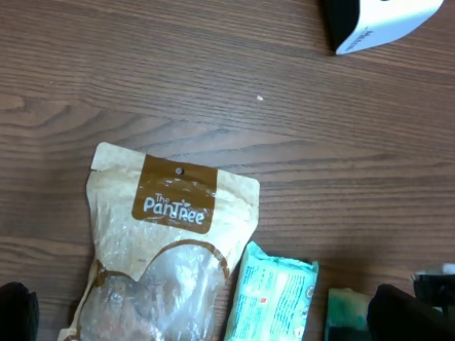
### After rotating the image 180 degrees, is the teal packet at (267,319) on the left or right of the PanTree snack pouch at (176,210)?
left

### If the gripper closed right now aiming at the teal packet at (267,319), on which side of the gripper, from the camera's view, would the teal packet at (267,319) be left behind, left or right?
right

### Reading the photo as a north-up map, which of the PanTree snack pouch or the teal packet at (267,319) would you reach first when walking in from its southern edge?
the teal packet

